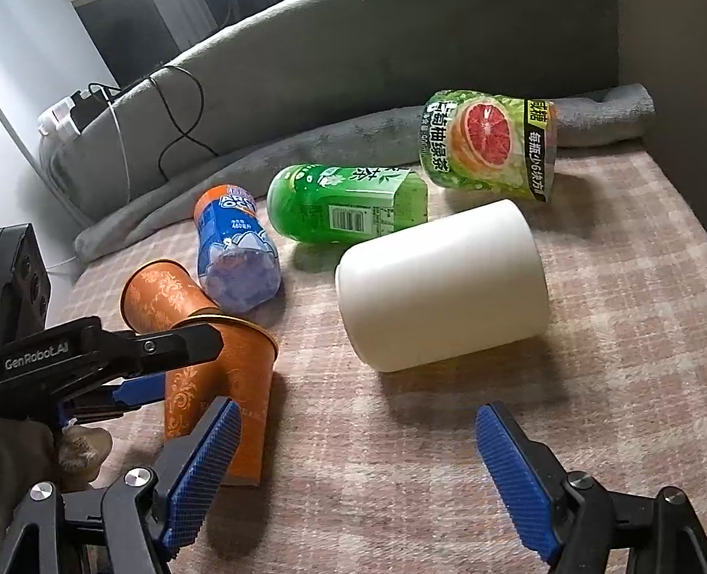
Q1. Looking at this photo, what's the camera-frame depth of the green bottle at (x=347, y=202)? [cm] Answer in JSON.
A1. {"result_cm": 24.5}

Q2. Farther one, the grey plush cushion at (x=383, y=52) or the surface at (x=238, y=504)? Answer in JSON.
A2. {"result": "grey plush cushion at (x=383, y=52)"}

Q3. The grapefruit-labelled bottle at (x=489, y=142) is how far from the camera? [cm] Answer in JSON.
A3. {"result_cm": 22.2}

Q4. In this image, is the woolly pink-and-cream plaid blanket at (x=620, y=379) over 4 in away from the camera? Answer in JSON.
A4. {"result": true}

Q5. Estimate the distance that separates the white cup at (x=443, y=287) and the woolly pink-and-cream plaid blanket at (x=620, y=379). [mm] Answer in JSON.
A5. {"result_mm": 109}

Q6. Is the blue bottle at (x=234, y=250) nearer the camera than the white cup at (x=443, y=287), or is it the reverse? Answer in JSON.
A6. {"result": "white cup"}

